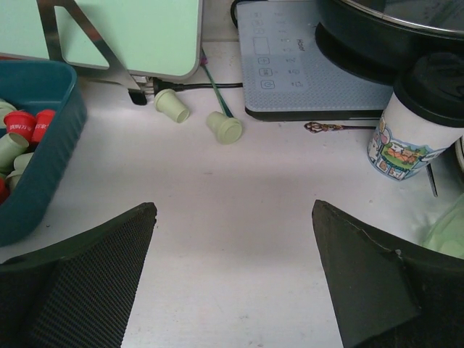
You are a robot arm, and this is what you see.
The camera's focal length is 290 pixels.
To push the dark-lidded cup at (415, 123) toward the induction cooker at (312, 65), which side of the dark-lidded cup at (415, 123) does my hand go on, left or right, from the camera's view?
right

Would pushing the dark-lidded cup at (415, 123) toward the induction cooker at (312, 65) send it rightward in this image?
no

